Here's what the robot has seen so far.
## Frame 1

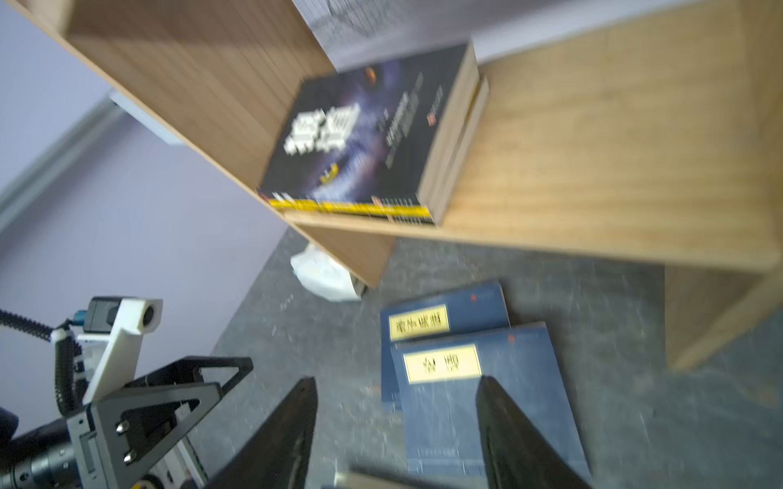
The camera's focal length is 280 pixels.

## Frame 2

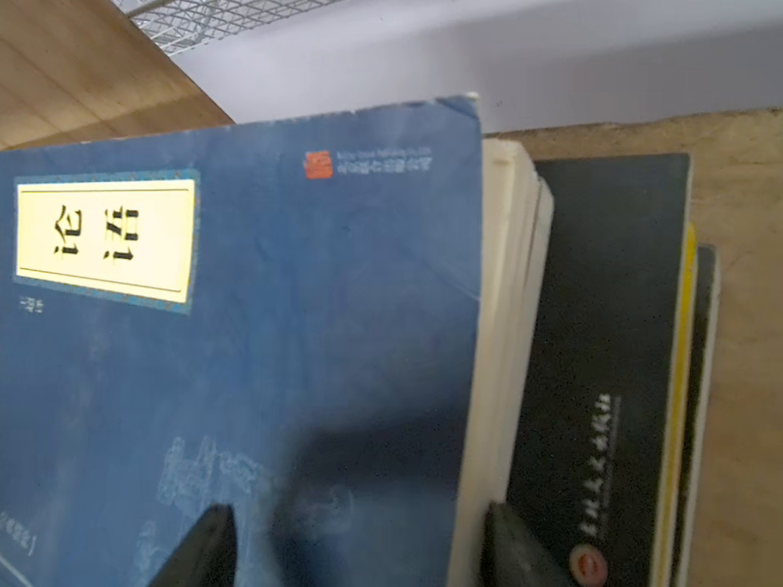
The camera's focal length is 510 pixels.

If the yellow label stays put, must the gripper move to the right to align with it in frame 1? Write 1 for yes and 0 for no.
1
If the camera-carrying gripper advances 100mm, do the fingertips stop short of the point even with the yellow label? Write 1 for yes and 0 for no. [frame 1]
1
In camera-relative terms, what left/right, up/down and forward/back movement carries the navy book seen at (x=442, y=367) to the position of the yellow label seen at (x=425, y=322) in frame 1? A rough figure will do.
13mm left, 35mm up and 59mm forward.
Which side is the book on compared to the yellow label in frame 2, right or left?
Right.
